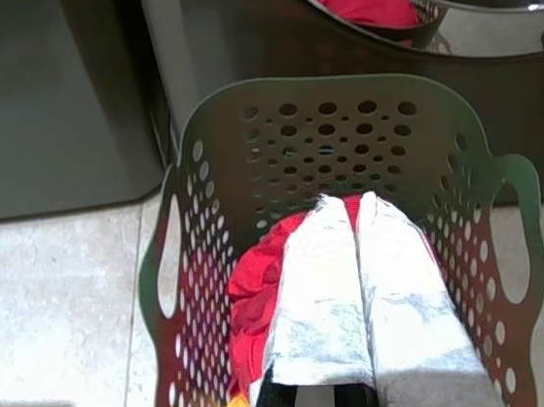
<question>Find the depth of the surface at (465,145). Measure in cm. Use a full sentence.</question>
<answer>From where the picture was taken, the surface at (465,145) is about 59.2 cm away.</answer>
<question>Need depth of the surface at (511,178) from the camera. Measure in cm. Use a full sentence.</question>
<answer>Relative to the camera, the surface at (511,178) sits at a depth of 49.8 cm.</answer>
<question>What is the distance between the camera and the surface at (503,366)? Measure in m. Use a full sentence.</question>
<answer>Measured from the camera, the surface at (503,366) is 0.484 m away.</answer>
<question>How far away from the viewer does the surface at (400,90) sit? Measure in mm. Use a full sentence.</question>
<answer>The camera is separated from the surface at (400,90) by 614 mm.</answer>
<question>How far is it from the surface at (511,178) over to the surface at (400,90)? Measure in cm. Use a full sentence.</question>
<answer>Measured point to point, the surface at (511,178) and the surface at (400,90) are 16.0 cm apart.</answer>
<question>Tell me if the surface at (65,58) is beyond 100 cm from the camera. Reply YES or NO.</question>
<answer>NO.</answer>
